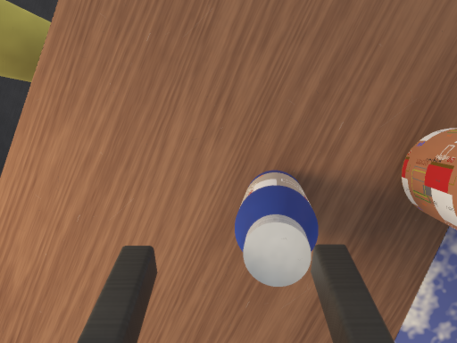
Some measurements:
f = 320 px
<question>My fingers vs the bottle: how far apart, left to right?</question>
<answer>1.9 cm right</answer>
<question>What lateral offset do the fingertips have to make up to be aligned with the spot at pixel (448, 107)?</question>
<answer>15.7 cm right</answer>
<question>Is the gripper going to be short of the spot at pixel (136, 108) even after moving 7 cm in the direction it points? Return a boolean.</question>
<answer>true</answer>
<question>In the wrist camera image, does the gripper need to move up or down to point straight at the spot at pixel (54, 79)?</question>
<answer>up</answer>
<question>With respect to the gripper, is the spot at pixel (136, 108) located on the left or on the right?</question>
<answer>left</answer>
